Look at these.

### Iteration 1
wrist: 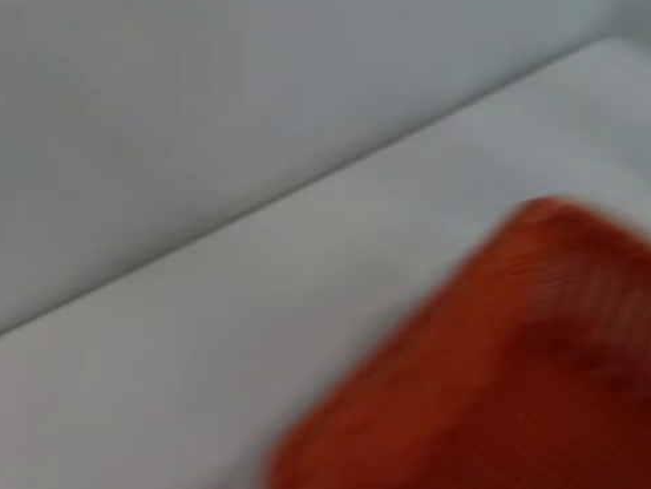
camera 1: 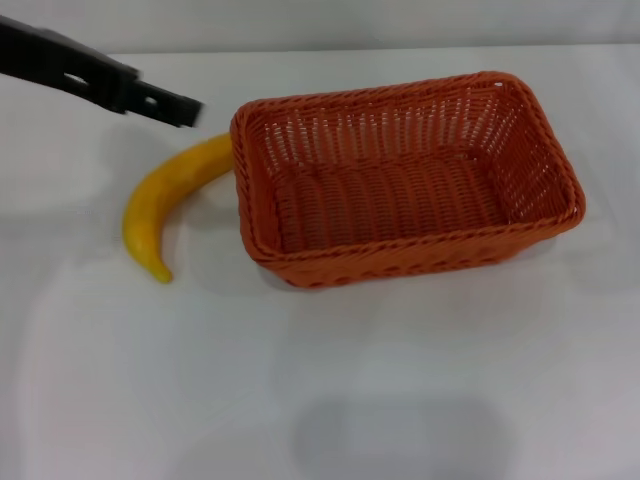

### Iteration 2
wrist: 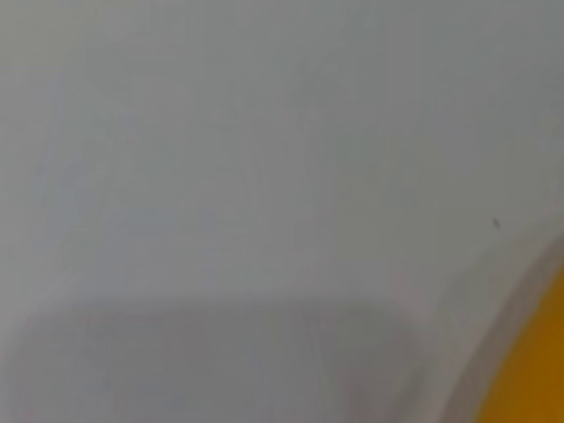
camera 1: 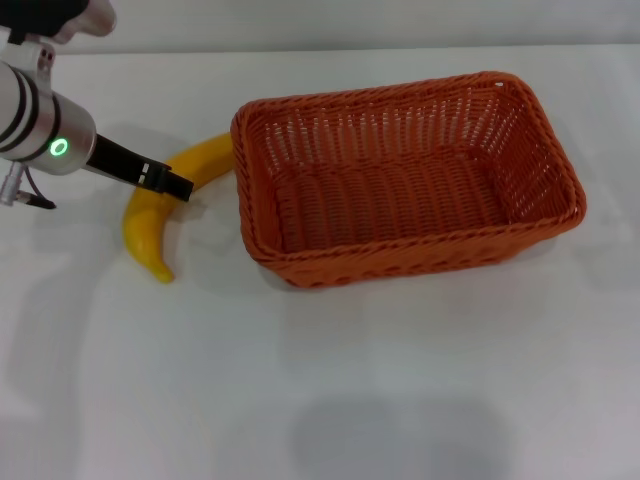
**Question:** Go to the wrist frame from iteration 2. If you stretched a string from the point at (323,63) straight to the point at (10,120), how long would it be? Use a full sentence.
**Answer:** In the real scene, the point at (323,63) and the point at (10,120) are separated by 106 mm, point to point.

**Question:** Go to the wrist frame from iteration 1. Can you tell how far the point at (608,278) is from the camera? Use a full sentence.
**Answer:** The point at (608,278) lies at roughly 518 mm from the camera.


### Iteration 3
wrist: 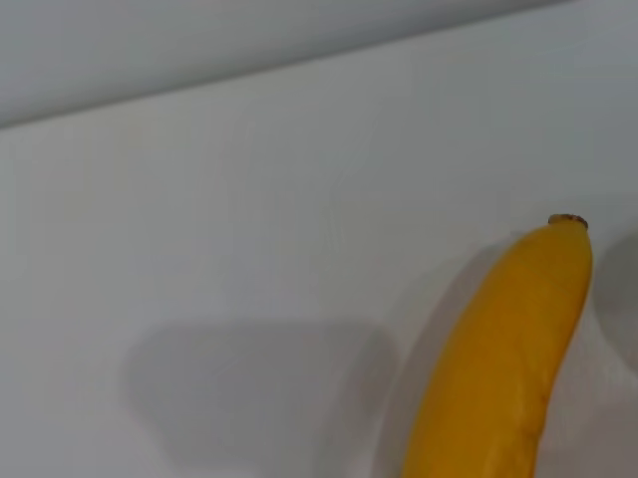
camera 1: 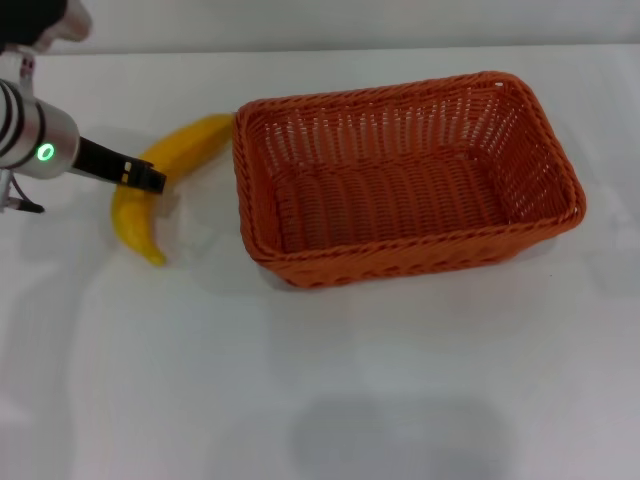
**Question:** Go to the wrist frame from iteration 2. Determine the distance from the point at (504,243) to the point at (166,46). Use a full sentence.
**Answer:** As the crow flies, the point at (504,243) to the point at (166,46) is 133 mm.

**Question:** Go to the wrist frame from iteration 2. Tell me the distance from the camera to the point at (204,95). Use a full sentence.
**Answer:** The point at (204,95) appears at a camera distance of 321 mm.

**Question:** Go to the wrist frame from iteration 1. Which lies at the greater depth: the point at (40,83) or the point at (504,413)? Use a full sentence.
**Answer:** Of the two, the point at (40,83) and the point at (504,413), the farther is the point at (504,413).

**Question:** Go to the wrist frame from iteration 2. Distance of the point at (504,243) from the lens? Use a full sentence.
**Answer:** The picture puts the point at (504,243) at a depth of 288 mm.

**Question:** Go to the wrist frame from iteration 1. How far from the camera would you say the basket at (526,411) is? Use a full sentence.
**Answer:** Seen from the camera, the basket at (526,411) lies at a depth of 518 mm.

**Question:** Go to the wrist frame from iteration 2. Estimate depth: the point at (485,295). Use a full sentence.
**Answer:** The distance between the lens and the point at (485,295) is 282 mm.

